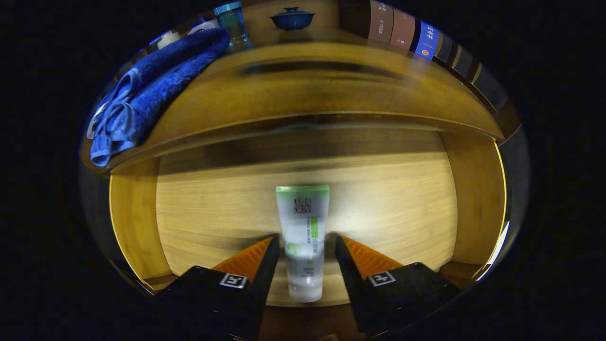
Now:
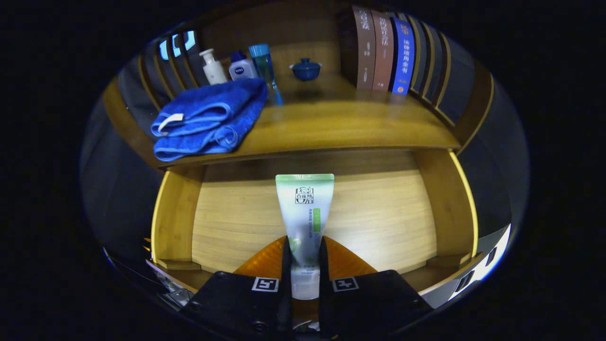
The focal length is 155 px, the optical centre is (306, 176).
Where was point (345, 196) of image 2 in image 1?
[354, 188]
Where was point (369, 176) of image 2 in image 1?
[388, 159]
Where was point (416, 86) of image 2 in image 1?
[442, 55]
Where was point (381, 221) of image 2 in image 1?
[402, 227]
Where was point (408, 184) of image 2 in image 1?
[434, 173]
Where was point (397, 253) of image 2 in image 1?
hidden
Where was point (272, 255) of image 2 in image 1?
on the gripper
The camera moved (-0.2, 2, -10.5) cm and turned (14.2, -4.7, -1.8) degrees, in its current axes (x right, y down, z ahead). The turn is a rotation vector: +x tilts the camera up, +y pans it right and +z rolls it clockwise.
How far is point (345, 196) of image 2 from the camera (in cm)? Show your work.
Same point in image 1: (354, 188)
Lens distortion: small
Corrected for the turn = (354, 188) rotated by (-14.2, 4.7, 1.8) degrees = (370, 231)
Shift in y = 231 - 196 = 35 px
Pixels from centre = 231 - 176 = 55 px
Depth = (focal length * move down - pixels from centre * move ahead) / shift = (155 * 2 - 55 * (-10.5)) / 35 = (310 - (-577.5)) / 35 = 887.5 / 35 = 25.4 cm
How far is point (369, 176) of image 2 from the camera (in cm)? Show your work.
Same point in image 1: (388, 159)
Lens distortion: too large to triangulate
Estimated depth ~ 26.2 cm
